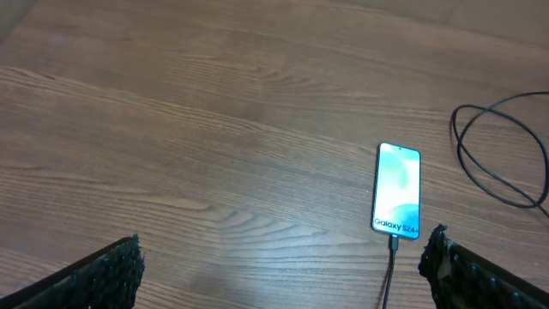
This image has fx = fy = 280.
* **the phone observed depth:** 44.5 cm
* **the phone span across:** 7.6 cm
